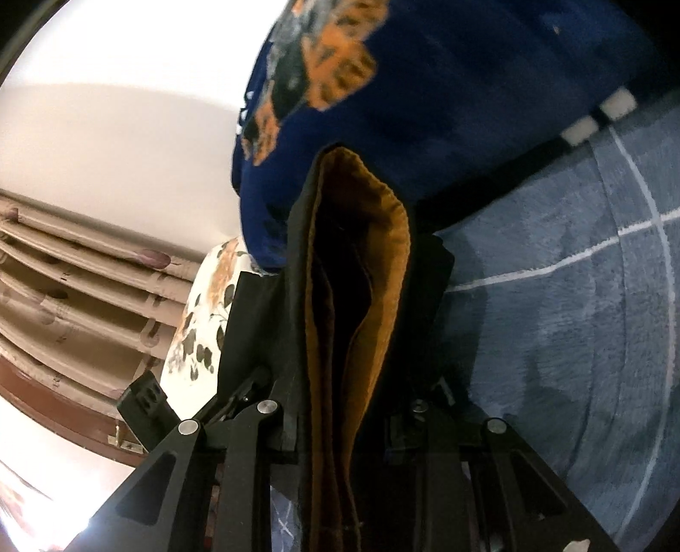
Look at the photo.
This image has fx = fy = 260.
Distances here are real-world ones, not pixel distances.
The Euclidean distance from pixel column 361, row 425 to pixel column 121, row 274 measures 1056 millimetres.
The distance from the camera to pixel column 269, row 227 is 272 millimetres.
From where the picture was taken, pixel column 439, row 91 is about 94 millimetres away.
